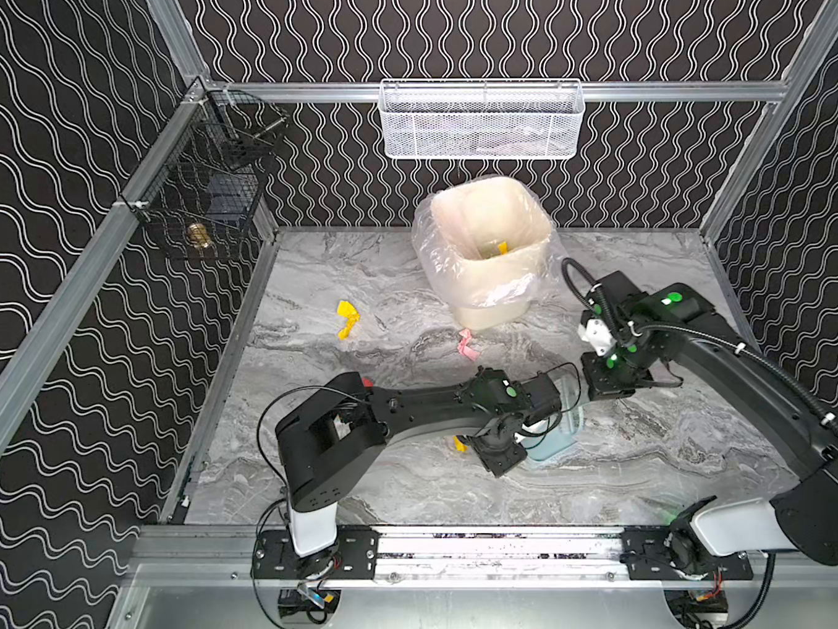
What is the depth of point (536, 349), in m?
1.00
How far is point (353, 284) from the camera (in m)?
1.12
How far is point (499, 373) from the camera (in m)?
0.64
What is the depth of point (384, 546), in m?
0.78
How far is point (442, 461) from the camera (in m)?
0.86
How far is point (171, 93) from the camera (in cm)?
87.4
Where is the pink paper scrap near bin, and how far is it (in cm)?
(466, 336), 100.0 cm
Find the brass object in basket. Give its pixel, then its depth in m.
(198, 234), 0.834 m
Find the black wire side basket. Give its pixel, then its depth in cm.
(201, 200), 94.7 cm
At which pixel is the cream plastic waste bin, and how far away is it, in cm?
(494, 232), 104.0 cm
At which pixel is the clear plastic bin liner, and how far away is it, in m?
(481, 243), 1.059 m
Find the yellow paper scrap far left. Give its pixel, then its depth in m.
(344, 308), 1.059 m
